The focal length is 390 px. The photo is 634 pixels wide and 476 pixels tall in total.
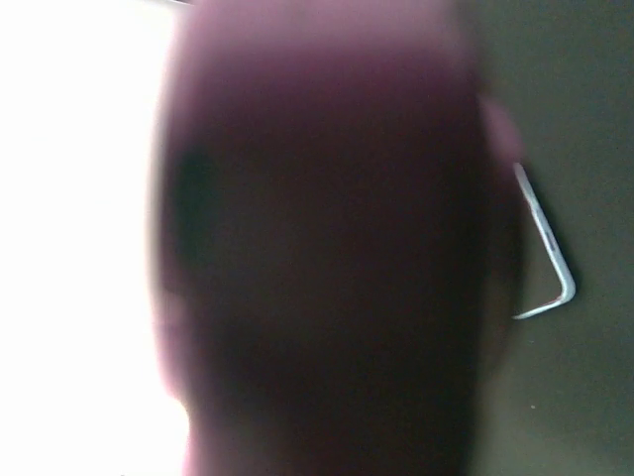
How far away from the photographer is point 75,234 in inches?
25.18

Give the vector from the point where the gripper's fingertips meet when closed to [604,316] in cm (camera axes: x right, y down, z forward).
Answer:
(23.4, 3.0, 21.6)

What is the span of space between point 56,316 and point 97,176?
243 mm

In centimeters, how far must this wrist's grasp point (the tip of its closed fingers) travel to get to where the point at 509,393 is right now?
38.0

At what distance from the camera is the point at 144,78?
2.169 feet

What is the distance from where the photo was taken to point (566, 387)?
33.8cm

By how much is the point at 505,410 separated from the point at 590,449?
0.09 m

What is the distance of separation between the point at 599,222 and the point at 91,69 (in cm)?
73.6

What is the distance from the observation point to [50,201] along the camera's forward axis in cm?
62.7

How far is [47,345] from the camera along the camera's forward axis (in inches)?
24.96

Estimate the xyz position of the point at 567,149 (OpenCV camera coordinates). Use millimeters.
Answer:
(231, -82, 350)

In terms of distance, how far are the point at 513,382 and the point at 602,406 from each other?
0.09 meters

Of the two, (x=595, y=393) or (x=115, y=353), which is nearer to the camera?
(x=595, y=393)

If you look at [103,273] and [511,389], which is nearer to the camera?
[511,389]

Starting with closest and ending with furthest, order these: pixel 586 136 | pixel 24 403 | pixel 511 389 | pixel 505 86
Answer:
1. pixel 586 136
2. pixel 511 389
3. pixel 505 86
4. pixel 24 403

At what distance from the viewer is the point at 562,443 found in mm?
339

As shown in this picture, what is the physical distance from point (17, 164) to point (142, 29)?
0.995 ft

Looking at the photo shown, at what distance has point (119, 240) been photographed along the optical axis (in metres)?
0.66

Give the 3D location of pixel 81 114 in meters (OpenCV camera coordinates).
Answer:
(-0.384, -0.207, 0.636)

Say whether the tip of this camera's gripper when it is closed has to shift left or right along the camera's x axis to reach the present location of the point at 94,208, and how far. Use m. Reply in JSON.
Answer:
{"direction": "left", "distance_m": 0.369}

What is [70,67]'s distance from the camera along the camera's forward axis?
629 mm

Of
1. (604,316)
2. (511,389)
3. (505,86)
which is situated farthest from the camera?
(505,86)

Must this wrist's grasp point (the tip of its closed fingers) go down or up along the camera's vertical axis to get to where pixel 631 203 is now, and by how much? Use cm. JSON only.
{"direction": "up", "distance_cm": 6.1}

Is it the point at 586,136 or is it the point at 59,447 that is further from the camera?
the point at 59,447

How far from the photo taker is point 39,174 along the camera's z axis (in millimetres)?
622

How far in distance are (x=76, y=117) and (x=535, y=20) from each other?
66.3 centimetres

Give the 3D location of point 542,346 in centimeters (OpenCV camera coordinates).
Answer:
(21.7, 10.1, 36.3)
